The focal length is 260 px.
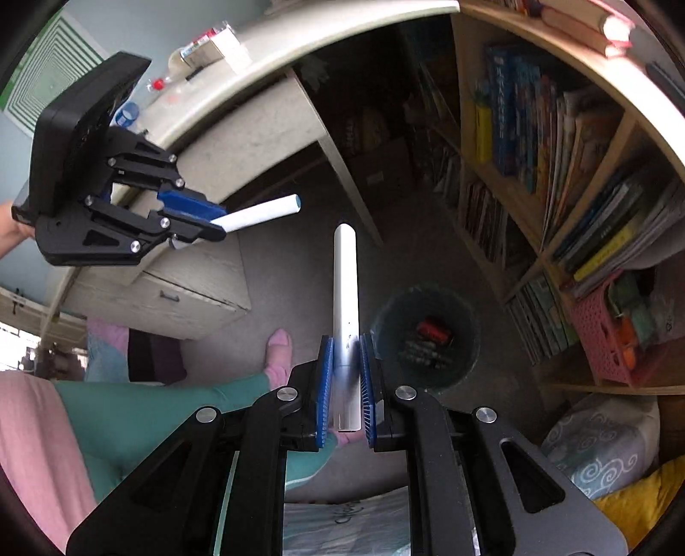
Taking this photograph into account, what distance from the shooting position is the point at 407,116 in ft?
2.215

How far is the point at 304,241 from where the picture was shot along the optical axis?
103.7 cm

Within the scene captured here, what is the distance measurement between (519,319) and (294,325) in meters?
0.751

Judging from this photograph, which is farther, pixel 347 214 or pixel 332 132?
pixel 347 214

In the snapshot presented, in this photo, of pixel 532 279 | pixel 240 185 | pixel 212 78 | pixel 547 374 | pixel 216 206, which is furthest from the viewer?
pixel 547 374

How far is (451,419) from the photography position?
7.1cm

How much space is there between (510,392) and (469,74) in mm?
823

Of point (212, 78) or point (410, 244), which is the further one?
point (410, 244)

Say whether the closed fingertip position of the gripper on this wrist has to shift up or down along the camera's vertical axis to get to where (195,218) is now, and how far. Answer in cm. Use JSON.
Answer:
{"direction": "up", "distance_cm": 8.1}

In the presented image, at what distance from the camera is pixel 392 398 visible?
78 millimetres

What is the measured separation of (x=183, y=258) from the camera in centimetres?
71.4

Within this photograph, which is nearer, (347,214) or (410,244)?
(410,244)

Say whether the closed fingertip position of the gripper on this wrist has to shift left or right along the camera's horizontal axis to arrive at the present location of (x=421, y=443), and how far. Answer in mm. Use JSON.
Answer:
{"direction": "right", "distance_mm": 19}

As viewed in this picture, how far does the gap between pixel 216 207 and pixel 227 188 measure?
0.253 metres

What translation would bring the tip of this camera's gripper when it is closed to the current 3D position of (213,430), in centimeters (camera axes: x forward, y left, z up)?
(-7.0, 3.9, -0.7)

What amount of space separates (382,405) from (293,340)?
0.882m

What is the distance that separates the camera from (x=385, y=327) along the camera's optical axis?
621 millimetres

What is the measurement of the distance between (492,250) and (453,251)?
0.144 m

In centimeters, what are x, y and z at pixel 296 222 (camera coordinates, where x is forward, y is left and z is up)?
(107.8, 20.6, 24.3)

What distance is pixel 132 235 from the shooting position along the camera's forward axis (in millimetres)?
125

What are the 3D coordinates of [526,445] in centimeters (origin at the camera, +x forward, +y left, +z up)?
(5.0, -5.1, -4.6)

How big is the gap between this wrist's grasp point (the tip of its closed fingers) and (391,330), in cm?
55.6

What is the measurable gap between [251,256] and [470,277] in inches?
34.58

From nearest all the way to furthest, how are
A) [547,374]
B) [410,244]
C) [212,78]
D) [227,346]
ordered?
[212,78]
[547,374]
[410,244]
[227,346]

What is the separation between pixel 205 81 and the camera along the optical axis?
10.17 inches

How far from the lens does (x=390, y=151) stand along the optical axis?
0.721m

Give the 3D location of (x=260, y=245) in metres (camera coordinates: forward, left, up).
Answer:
(1.108, 0.374, 0.152)
